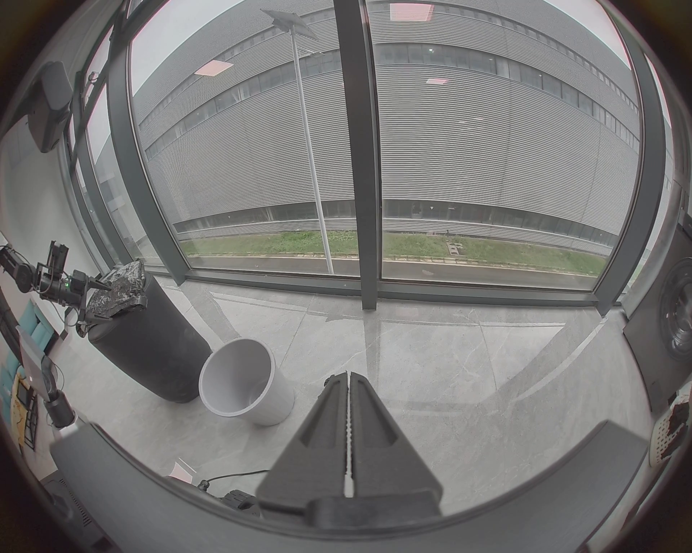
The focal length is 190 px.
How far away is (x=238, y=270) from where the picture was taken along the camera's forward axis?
1130 mm

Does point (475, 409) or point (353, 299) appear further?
point (353, 299)

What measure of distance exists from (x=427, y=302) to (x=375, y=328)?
0.944 feet

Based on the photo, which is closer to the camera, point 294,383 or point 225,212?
point 294,383

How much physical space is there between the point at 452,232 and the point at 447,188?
0.181 meters

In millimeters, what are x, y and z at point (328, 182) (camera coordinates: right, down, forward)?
(-67, -365, 676)

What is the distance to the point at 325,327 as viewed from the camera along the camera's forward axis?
793mm

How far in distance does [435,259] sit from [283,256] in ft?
2.499

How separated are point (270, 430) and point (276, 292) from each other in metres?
0.688

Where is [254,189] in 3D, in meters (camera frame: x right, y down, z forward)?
(-0.416, -0.394, 0.748)

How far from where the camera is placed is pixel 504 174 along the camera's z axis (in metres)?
0.491

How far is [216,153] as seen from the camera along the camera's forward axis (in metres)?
0.655

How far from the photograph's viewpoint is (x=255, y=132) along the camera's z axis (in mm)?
587

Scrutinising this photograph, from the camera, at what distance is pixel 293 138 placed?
23.10 inches

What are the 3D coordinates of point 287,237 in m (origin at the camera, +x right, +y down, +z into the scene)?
(-0.290, -0.190, 0.886)

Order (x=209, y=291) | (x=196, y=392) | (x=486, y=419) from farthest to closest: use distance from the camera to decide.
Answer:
(x=209, y=291), (x=196, y=392), (x=486, y=419)

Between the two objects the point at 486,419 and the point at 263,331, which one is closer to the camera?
the point at 486,419

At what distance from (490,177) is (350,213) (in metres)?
0.560

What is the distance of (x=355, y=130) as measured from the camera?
42.3 cm

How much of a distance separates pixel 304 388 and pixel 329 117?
0.947 metres

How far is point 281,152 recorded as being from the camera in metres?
0.627

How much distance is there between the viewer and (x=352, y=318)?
2.680 feet

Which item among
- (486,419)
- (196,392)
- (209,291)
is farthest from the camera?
(209,291)
